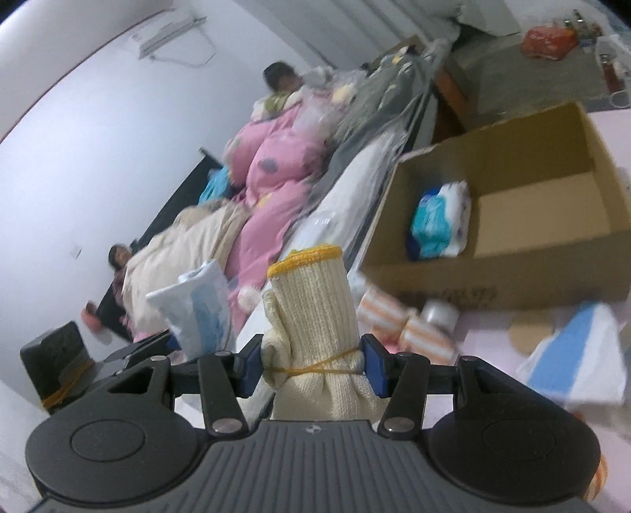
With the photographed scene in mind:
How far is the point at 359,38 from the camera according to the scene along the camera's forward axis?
91.45 inches

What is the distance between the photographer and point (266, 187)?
907 millimetres

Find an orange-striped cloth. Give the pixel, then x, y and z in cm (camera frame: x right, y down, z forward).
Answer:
[398, 320], at (9.1, 5.4, 30.9)

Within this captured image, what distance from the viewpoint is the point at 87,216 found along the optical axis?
5.982 feet

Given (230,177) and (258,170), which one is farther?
(230,177)

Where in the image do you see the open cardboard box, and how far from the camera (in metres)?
(513,272), 0.230 metres

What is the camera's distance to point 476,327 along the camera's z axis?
0.306 metres

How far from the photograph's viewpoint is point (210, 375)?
7.8 centimetres

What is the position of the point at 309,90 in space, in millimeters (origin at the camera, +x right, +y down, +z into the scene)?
(-19, -618, 881)

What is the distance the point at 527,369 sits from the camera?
0.229m

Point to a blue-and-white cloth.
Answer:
(580, 359)

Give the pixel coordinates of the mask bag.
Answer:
(201, 304)

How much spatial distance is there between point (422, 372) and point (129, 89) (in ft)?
10.203

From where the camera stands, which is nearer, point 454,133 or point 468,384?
point 468,384

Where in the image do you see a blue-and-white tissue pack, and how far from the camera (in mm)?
[442,221], 364 mm

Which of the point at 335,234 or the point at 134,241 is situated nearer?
the point at 335,234

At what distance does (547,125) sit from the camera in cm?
25.3

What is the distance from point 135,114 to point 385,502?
2952 mm

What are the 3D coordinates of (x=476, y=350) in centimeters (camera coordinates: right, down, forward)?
(18.3, 9.0, 28.9)

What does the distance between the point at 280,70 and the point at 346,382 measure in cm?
170.7

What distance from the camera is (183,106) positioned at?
229.2 cm

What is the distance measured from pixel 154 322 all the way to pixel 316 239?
508 mm

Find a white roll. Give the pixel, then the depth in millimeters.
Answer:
[440,314], 310 millimeters
